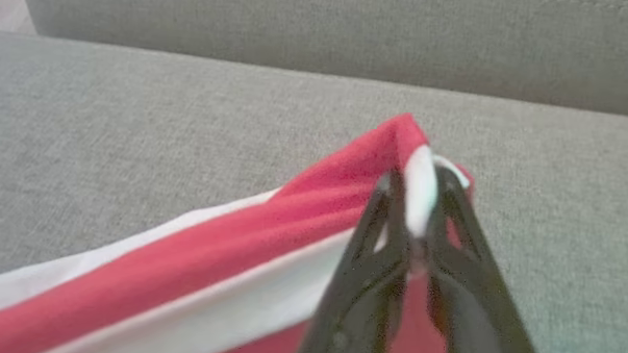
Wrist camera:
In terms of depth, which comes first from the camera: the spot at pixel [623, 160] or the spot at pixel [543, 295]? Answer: the spot at pixel [543, 295]
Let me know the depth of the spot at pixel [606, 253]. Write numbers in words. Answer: six inches
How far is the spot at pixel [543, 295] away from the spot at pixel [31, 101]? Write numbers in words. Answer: eight inches
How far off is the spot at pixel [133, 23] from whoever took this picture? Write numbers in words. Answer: thirteen inches
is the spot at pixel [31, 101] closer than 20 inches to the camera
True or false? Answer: true
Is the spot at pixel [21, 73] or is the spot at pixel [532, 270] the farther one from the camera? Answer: the spot at pixel [21, 73]
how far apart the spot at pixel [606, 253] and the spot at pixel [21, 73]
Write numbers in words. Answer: nine inches
